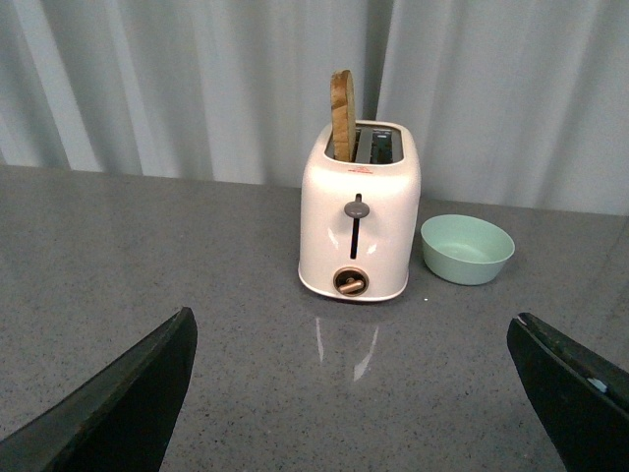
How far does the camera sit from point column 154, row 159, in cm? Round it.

75 centimeters

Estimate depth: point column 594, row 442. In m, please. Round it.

0.07 meters

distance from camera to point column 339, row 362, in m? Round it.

0.39 meters

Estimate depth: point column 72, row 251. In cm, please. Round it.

55 centimeters

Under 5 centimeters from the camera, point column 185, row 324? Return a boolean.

false

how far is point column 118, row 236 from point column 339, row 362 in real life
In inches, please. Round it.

16 inches

